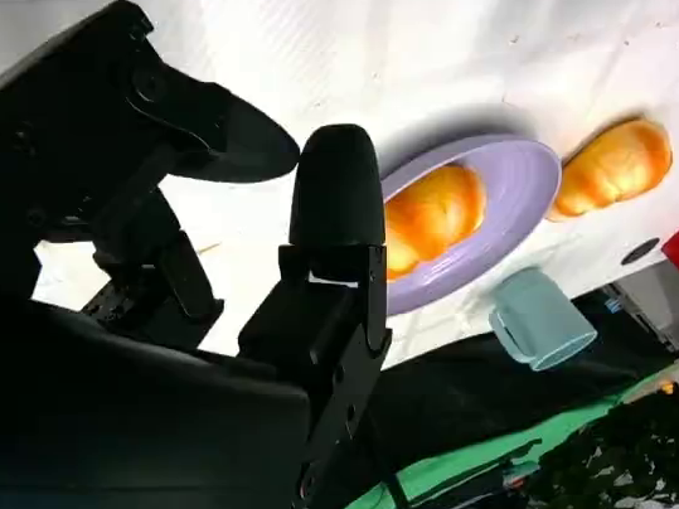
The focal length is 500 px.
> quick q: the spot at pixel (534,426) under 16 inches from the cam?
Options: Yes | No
No
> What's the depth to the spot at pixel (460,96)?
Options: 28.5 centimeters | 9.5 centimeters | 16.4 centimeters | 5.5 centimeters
28.5 centimeters
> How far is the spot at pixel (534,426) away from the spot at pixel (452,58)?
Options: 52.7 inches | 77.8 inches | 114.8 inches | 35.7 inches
35.7 inches
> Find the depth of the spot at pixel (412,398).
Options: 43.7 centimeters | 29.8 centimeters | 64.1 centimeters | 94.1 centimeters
94.1 centimeters
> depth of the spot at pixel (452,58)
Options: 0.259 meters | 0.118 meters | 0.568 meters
0.259 meters
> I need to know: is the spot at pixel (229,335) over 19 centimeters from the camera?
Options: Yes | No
Yes
